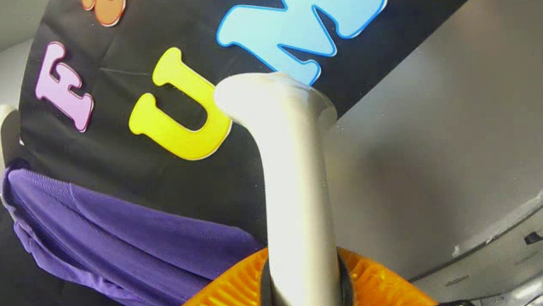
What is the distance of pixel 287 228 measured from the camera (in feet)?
0.384

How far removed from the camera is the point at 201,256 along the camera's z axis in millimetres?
314

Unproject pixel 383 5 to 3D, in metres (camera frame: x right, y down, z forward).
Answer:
(0.248, -0.382, 0.513)

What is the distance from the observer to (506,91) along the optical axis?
0.192m

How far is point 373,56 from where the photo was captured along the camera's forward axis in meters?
0.586

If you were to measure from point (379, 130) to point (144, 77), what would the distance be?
660mm

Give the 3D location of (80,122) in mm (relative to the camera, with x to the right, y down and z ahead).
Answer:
(-667, -101, 799)

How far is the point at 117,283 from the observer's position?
33.3cm

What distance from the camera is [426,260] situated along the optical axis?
19.3 centimetres

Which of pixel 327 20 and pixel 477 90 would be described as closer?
pixel 477 90

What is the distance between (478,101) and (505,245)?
0.554 ft

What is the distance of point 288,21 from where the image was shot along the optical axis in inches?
22.85

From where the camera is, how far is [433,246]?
193 millimetres

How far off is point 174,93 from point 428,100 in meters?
0.640

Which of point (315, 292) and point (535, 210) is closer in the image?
point (315, 292)

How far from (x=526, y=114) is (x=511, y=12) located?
192 mm

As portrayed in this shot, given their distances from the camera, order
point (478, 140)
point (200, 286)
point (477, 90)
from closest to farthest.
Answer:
point (478, 140) < point (477, 90) < point (200, 286)
